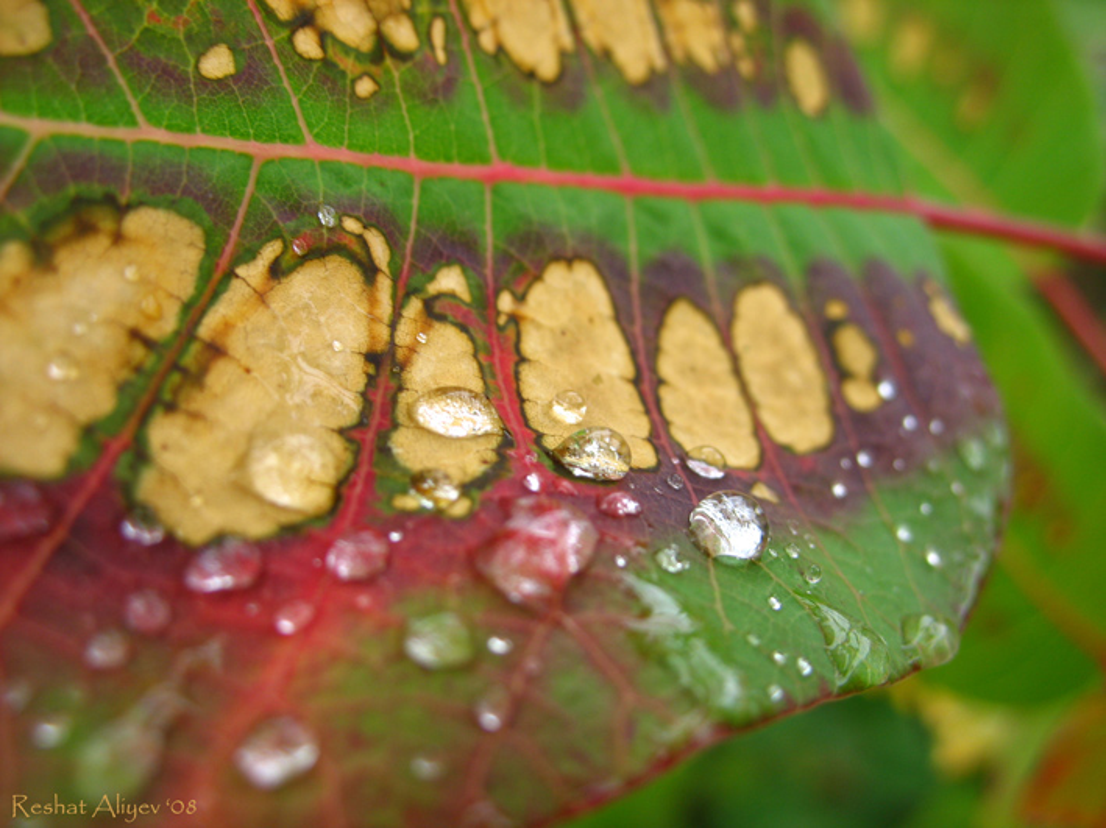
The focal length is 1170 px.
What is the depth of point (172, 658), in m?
0.049
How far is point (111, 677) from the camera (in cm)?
4.7
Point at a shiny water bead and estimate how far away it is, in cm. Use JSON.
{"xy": [538, 551], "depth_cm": 5.5}
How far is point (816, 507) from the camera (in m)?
0.068
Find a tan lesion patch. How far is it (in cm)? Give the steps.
Position in the image: (267, 399)
Edges: (186, 540), (348, 259)
Span in pixels = √((348 - 186)² + (540 - 259)²) = 324 px
Real span ≈ 1.5 cm
Depth = focal length × real span / span in pixels = 1170 × 1.5 / 324 = 5.4 cm
